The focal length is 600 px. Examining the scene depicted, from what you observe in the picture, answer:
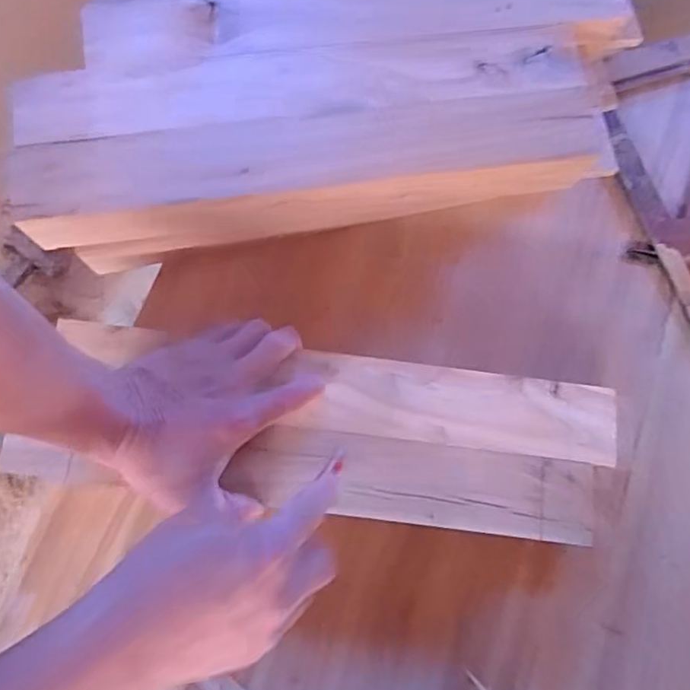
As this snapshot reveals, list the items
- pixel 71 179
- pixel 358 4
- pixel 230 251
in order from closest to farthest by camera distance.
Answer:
pixel 71 179, pixel 358 4, pixel 230 251

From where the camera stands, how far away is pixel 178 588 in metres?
0.31

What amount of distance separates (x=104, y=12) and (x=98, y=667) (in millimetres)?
440

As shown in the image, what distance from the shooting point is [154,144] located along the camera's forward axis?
0.42 meters

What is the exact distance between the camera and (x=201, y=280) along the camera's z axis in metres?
0.52

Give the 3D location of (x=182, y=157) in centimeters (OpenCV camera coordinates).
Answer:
(-11.9, -13.7, 42.6)

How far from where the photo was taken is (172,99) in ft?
1.42

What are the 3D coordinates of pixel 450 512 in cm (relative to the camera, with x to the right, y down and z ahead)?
(7.6, 12.0, 44.9)

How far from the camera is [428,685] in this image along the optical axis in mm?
478

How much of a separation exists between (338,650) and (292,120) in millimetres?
406

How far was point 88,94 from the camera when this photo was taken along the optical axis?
16.64 inches

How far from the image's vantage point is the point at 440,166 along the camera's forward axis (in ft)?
1.46

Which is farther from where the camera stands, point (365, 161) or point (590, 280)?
point (590, 280)

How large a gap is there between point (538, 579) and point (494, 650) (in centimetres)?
6.4

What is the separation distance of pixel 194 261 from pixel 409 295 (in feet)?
0.64

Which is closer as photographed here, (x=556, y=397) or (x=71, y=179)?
(x=71, y=179)

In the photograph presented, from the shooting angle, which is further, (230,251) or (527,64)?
(230,251)

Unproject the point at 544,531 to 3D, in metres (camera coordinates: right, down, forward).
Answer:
(0.143, 0.133, 0.450)

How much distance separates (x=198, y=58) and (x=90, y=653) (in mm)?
395

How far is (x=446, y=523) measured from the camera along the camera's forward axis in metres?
0.45

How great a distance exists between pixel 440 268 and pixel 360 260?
0.239ft

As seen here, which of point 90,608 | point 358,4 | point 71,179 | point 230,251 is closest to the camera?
point 90,608

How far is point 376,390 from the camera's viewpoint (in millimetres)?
462
